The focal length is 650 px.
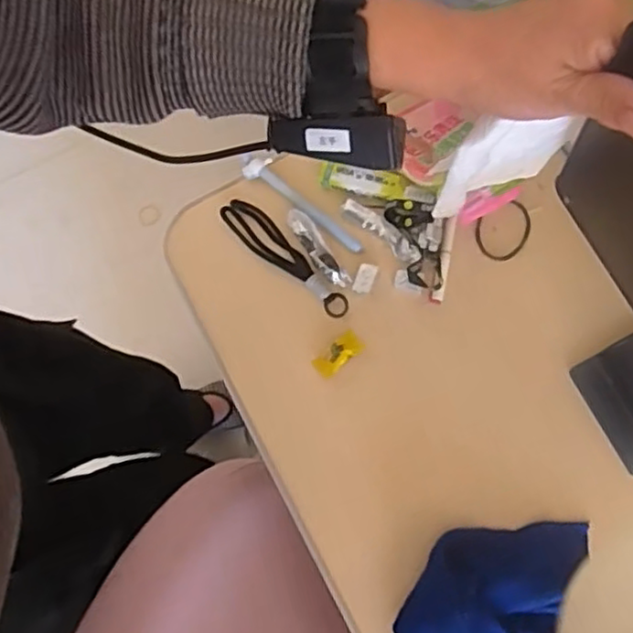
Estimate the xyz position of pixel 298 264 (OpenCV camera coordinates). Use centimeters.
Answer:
(-1.5, -5.0, 61.0)

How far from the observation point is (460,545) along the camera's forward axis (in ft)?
1.73

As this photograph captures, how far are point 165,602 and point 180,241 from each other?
302 mm

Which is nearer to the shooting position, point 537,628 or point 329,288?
point 537,628

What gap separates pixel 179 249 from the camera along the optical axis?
2.093ft

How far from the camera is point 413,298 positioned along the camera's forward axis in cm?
59.2

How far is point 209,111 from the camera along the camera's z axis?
345 millimetres

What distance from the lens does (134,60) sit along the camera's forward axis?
304mm

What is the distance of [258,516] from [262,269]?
22.8cm

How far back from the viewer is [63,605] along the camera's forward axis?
59.6cm

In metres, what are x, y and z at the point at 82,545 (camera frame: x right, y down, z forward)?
(-0.191, 0.187, 0.604)

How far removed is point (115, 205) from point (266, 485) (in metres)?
0.91

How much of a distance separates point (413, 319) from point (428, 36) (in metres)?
0.33

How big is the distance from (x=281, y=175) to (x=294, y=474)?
0.911 feet

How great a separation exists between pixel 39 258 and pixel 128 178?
0.30 meters

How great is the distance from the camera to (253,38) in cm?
29.9

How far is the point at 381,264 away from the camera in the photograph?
601 mm

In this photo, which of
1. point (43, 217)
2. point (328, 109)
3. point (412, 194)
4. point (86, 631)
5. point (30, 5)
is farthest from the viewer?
point (43, 217)

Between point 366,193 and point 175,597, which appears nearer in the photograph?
point 175,597

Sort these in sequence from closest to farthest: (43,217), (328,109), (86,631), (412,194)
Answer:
(328,109) → (86,631) → (412,194) → (43,217)

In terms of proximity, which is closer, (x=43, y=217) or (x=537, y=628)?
(x=537, y=628)

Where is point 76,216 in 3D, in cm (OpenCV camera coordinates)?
(-50.7, -22.2, 145.4)

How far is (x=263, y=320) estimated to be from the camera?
2.042ft
